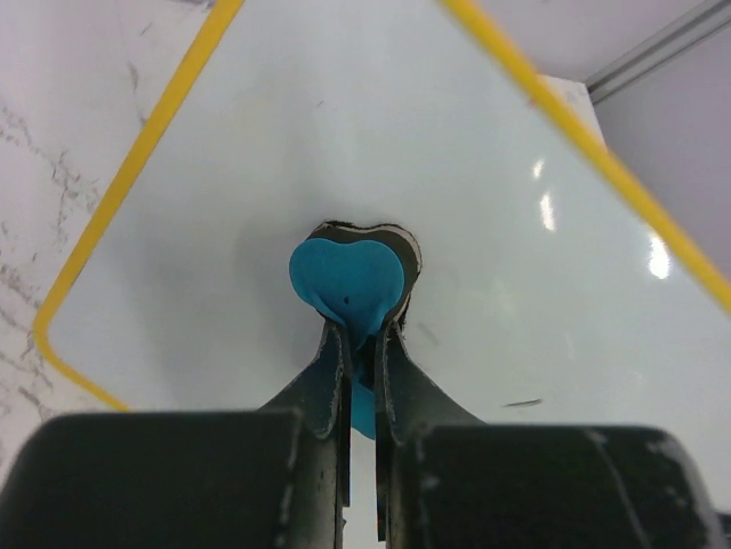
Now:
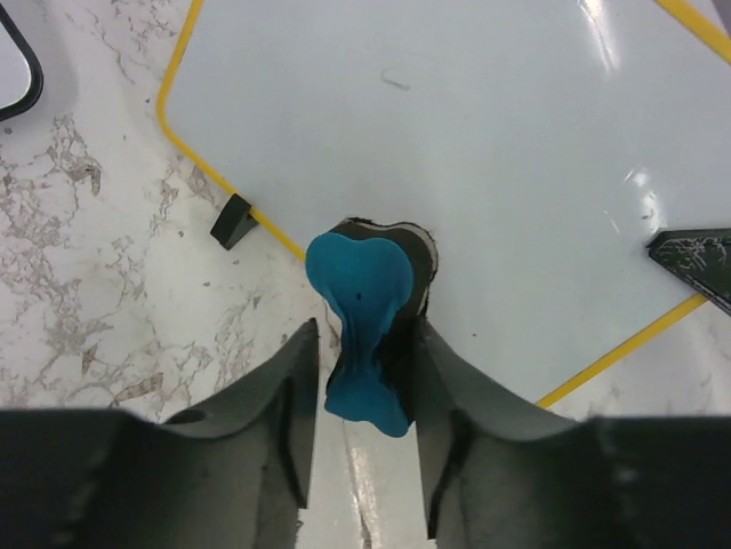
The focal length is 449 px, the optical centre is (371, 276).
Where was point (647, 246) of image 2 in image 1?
moved
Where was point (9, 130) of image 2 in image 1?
out of view
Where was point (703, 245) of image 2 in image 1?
moved
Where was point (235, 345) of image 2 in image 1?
out of view
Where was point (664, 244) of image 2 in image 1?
moved
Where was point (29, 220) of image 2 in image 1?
out of view
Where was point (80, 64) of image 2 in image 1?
out of view
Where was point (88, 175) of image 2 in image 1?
out of view
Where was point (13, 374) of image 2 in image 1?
out of view
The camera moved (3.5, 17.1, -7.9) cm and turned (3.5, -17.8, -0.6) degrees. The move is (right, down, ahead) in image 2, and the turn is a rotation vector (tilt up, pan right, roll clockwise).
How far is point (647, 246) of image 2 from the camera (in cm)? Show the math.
In image 1: it moved, so can't triangulate
Depth by eye ≈ 21.8 cm
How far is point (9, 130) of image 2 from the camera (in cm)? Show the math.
In image 1: out of view, so can't triangulate
Depth by eye ≈ 28.1 cm
